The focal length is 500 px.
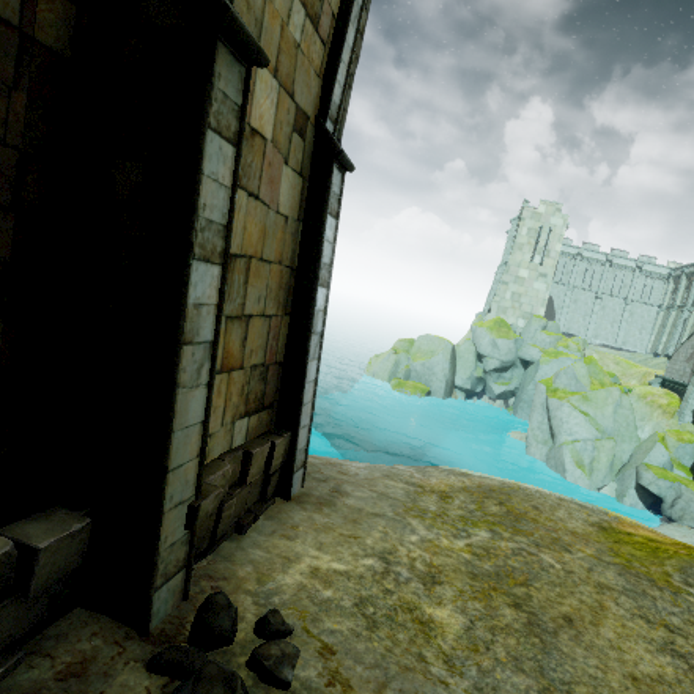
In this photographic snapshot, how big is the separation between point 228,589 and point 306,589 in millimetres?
921

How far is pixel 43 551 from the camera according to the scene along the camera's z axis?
4.41 metres

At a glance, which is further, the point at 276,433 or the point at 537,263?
the point at 537,263

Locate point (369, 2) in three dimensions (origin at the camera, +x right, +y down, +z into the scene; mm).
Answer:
(442, -6161, 8948)

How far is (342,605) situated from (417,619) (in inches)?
40.4

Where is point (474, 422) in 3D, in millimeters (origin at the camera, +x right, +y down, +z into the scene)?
(11793, 6870, 44765)

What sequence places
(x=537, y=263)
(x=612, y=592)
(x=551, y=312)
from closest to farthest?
(x=612, y=592), (x=537, y=263), (x=551, y=312)

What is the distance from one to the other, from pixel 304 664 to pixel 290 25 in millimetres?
7560

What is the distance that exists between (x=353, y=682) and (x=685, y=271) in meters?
63.9

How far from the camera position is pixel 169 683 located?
459 centimetres

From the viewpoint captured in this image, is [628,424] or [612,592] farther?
[628,424]

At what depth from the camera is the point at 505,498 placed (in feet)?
37.4

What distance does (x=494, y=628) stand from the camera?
6363mm

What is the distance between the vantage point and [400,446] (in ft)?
134

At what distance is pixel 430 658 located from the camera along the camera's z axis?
5.75 m

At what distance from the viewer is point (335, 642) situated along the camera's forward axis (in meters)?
5.53

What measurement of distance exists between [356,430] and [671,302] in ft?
138

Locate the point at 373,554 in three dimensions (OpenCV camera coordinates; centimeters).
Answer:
(44, 309, 752)

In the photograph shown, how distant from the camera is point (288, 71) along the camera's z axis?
6.90m

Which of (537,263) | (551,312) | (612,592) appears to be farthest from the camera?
(551,312)

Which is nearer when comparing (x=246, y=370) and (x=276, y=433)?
(x=246, y=370)

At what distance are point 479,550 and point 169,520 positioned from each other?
5415 millimetres

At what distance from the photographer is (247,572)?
653 cm
